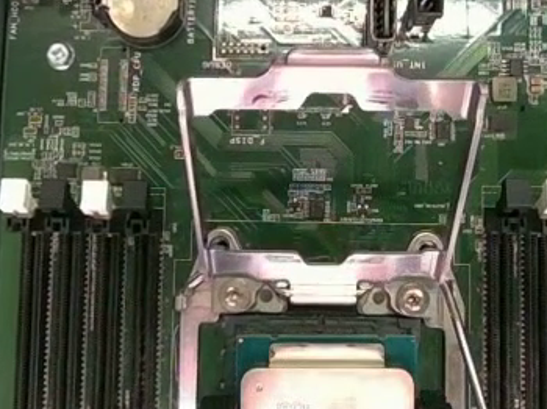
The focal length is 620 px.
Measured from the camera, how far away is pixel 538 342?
0.163m

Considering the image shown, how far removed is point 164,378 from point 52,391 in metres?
0.030

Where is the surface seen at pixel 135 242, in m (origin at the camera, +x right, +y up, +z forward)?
(-0.037, -0.010, 0.167)

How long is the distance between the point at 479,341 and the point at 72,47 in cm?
13.7

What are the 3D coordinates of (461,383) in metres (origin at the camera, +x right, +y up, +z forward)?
(0.049, -0.047, 0.164)

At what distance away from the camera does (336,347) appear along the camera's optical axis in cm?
15.8

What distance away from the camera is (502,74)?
0.552 ft

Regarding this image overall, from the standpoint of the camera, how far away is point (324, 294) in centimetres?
16.4

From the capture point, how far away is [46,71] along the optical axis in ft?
0.567

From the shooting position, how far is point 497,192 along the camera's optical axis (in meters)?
0.166

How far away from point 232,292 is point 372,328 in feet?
0.123

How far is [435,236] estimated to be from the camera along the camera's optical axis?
0.548 ft

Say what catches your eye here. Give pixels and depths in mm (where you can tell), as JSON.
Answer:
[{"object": "cpu cover", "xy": [333, 83]}, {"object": "coin battery", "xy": [141, 3], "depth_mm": 167}]

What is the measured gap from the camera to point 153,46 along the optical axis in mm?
171

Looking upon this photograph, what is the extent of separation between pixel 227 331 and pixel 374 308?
39 millimetres
